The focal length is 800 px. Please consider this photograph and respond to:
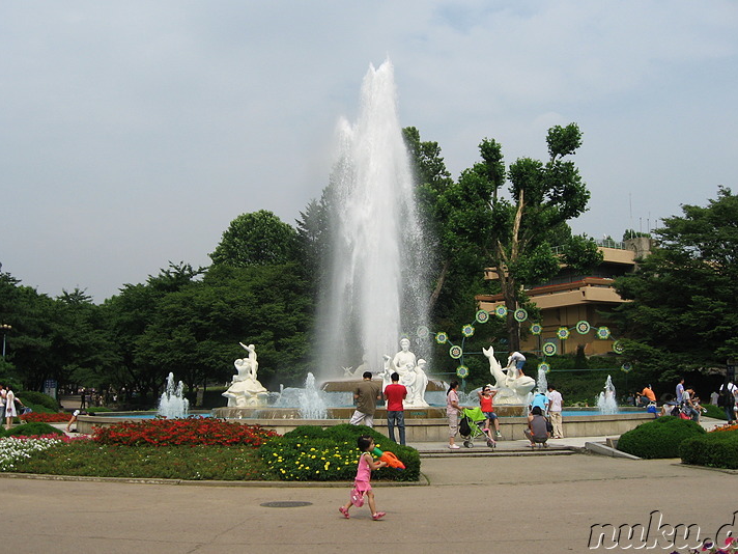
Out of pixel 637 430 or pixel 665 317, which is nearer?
pixel 637 430

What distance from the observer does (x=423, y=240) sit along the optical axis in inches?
2083

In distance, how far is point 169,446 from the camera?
1590cm

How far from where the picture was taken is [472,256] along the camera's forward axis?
1938 inches

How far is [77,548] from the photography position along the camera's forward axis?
8.01 meters

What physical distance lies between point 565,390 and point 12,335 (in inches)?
1268

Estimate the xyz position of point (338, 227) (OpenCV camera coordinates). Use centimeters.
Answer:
(-168, -270, 4377)

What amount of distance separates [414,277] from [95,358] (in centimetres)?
2232

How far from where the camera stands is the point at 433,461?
17.3 metres

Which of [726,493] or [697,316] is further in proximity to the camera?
[697,316]

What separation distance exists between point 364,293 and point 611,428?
15.9m

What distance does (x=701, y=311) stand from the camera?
147 ft

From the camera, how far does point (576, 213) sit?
44.8 metres

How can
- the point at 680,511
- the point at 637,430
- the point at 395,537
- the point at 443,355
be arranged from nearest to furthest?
the point at 395,537, the point at 680,511, the point at 637,430, the point at 443,355

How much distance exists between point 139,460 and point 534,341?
63298mm

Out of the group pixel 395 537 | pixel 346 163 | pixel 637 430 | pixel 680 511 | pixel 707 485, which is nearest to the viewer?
pixel 395 537

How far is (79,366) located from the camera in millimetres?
57131

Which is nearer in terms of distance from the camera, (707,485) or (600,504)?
(600,504)

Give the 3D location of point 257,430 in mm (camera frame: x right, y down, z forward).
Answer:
(-2366, 3246, 16929)

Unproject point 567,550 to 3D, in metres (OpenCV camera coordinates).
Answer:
(1.97, 2.71, 7.95)

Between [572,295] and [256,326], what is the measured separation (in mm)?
28492

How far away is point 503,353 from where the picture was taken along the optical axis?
186 feet

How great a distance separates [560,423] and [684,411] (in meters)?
7.36
